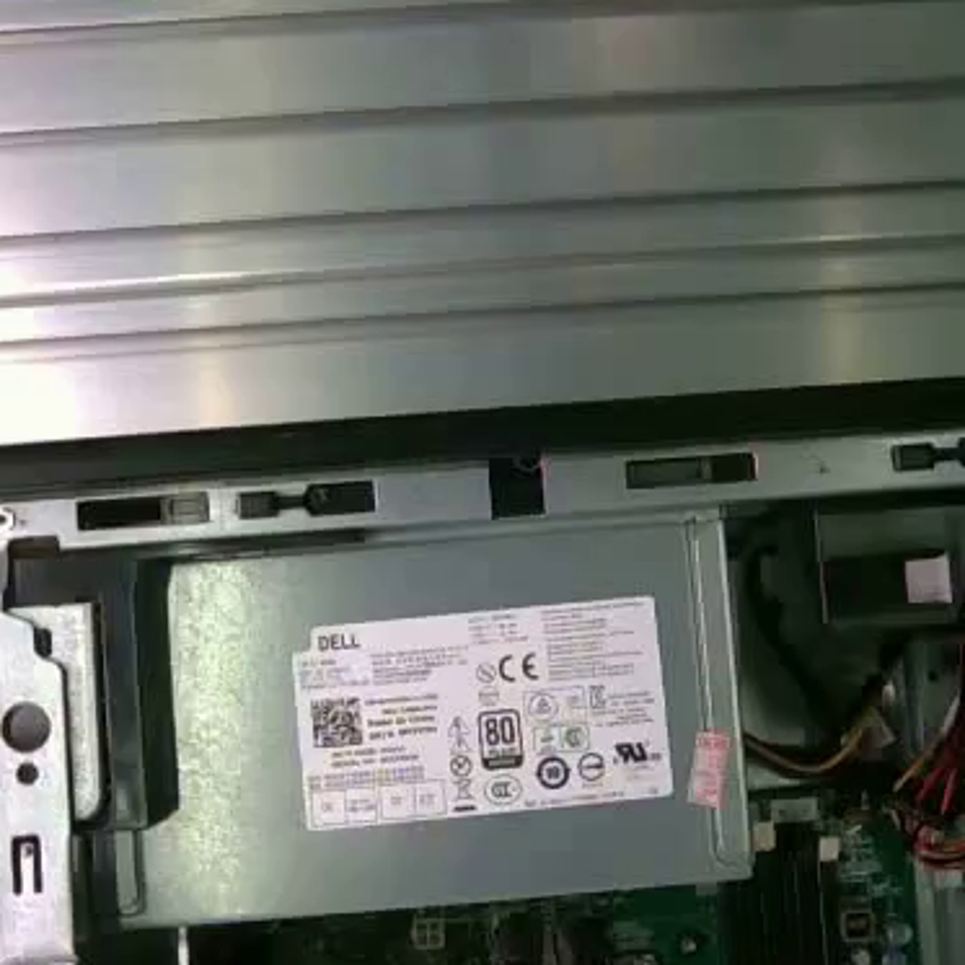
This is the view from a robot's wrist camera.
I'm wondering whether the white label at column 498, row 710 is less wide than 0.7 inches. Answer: Nope
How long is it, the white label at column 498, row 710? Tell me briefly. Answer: About 3.0 inches.
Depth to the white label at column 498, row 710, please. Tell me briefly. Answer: About 8.5 inches.
